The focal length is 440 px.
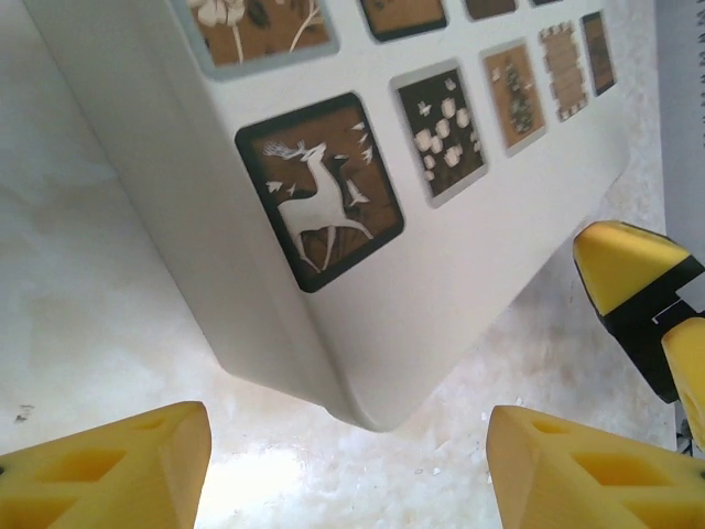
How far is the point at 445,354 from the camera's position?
13.1 cm

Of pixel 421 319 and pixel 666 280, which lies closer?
pixel 421 319

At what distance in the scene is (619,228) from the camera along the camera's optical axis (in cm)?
25.1

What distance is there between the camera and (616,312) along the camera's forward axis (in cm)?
26.6

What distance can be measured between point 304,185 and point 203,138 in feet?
0.08

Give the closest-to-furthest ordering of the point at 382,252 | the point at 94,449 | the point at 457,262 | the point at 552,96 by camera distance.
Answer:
the point at 94,449
the point at 382,252
the point at 457,262
the point at 552,96

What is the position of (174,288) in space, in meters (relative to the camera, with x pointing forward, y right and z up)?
(0.162, -0.064, -0.008)

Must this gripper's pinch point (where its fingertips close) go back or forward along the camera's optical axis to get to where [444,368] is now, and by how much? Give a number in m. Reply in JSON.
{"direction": "forward", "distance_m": 0.037}

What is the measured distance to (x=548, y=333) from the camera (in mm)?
356

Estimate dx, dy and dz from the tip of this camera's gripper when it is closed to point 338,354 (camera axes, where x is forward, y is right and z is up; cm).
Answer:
(1.2, -0.2, 1.3)

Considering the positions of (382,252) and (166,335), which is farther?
(166,335)

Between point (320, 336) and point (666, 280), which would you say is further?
point (666, 280)

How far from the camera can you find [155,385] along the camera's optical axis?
0.16m

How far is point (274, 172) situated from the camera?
0.309 ft

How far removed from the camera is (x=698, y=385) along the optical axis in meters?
0.15

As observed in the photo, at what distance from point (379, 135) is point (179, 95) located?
51mm

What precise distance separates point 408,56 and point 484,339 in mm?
216

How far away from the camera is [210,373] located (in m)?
0.17

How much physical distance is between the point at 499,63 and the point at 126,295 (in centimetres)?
15.7

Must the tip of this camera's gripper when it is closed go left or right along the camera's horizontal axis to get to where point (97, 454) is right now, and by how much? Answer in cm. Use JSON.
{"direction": "left", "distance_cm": 4.2}

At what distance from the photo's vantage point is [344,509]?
0.21m

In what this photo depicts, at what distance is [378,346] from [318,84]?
6.7 centimetres

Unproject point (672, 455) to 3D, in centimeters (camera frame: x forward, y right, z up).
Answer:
(6.9, 5.3, -3.0)

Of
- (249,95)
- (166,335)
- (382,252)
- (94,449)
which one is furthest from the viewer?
(166,335)

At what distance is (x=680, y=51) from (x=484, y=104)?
719mm

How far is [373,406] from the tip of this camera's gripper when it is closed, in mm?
18

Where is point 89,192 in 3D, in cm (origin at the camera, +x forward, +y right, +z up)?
(14.5, -8.6, 2.6)
